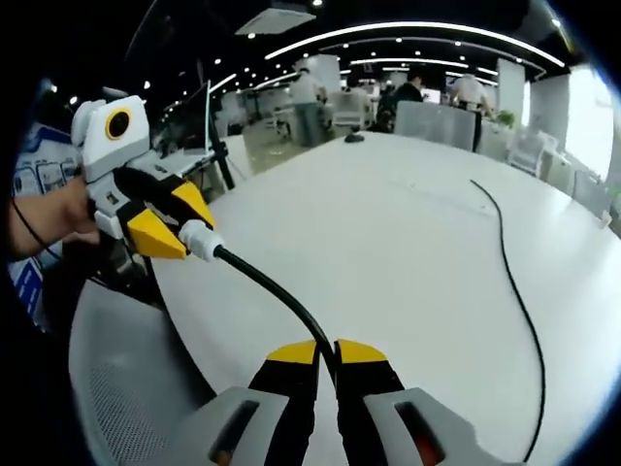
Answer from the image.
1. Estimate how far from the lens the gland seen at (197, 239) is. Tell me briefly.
Close to 11.0 cm.
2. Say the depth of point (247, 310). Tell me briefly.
Estimated at 27.8 cm.
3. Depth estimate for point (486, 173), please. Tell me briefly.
Maybe 54.4 cm.
